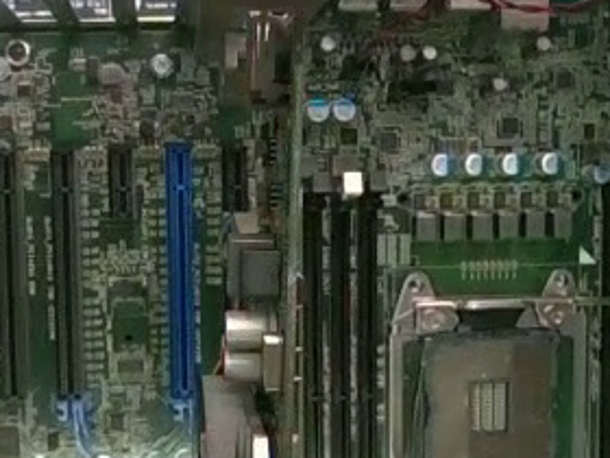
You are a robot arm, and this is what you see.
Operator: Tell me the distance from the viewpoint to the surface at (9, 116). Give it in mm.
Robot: 299
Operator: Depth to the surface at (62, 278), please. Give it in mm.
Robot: 304
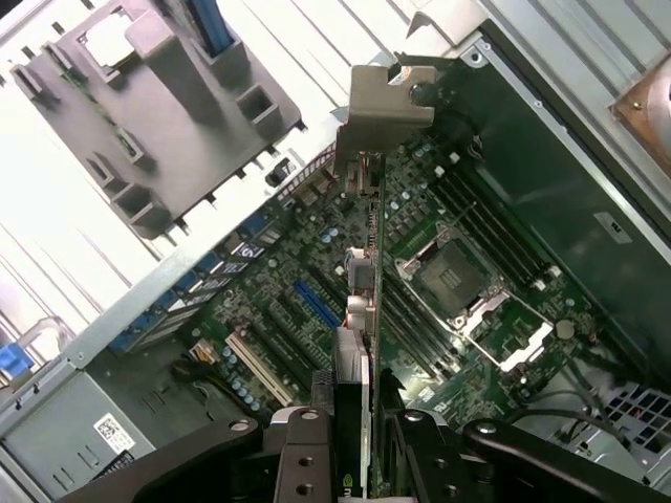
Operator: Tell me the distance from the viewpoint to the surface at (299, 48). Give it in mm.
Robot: 434
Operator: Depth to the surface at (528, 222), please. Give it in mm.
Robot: 406
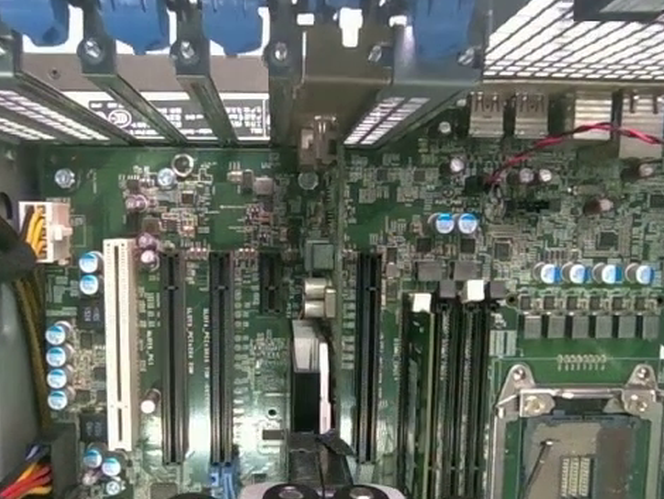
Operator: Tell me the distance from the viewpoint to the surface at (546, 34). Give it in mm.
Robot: 156
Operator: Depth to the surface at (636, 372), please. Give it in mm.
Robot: 251
